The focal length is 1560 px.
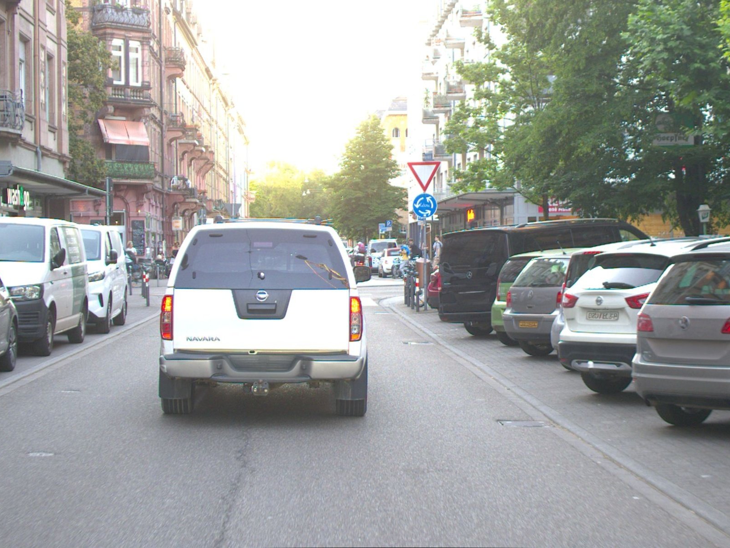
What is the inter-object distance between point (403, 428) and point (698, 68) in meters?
19.5

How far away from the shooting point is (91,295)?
2393cm

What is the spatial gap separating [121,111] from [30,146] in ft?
98.1

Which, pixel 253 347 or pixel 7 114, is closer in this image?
pixel 253 347

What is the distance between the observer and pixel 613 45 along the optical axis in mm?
35371

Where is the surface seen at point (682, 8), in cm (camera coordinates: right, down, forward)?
(701, -582, 3444)

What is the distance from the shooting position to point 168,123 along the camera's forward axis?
78317 mm

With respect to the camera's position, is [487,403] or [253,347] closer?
[253,347]

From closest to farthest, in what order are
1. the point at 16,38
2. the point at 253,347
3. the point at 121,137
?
the point at 253,347
the point at 16,38
the point at 121,137

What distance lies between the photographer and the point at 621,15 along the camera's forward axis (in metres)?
35.7

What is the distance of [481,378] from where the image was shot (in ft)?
61.8

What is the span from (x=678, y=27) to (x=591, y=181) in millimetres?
5746

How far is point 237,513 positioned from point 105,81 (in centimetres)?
5795

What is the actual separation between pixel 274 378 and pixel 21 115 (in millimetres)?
28189

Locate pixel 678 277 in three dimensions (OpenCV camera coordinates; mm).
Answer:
(2625, 30, 13057)

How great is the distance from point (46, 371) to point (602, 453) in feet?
28.9

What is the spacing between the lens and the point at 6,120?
121 ft

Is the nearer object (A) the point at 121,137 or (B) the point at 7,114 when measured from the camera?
(B) the point at 7,114

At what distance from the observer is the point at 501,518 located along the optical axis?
921cm

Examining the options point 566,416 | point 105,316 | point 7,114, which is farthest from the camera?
point 7,114

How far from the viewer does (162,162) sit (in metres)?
71.7

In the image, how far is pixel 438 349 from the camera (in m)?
24.7

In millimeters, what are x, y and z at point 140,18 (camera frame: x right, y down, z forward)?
(-10124, -11477, 70716)
